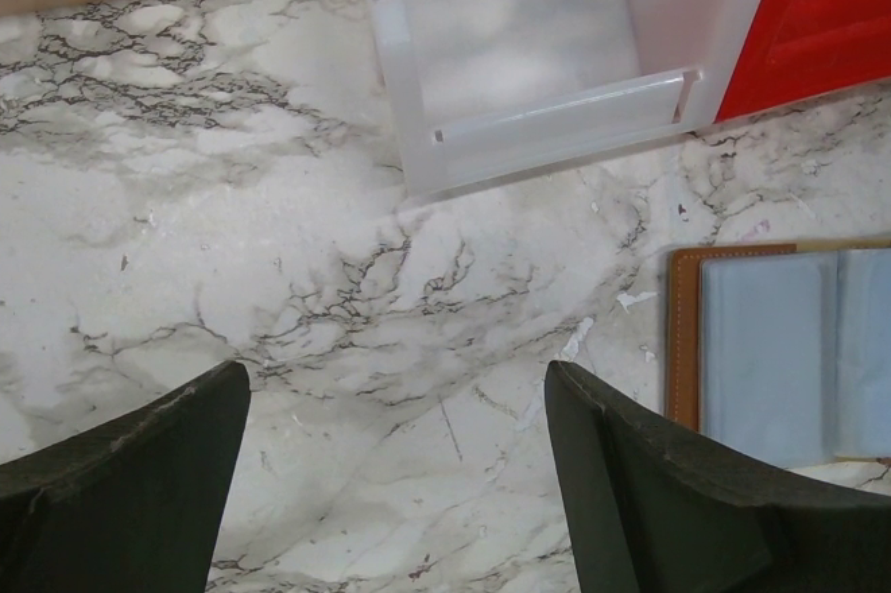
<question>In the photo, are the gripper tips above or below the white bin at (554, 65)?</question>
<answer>below</answer>
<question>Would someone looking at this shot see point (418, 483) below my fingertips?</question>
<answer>yes</answer>
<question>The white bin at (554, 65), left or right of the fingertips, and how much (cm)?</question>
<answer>6.1 cm to the right</answer>
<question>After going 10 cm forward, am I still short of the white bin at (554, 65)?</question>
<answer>yes</answer>
